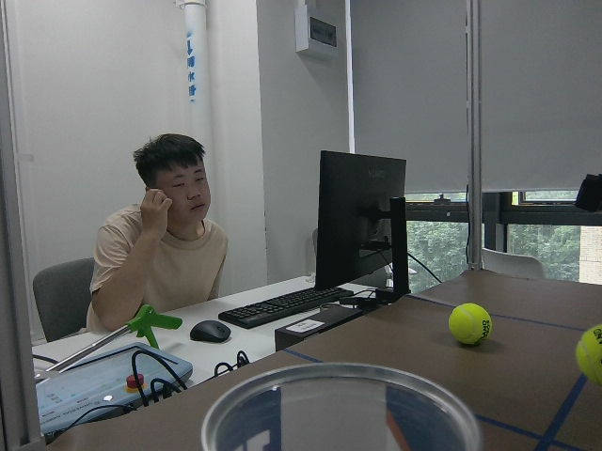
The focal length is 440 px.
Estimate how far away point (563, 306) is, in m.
0.910
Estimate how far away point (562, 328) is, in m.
0.786
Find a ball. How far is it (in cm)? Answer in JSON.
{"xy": [471, 326], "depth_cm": 70.6}
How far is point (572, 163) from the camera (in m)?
2.106
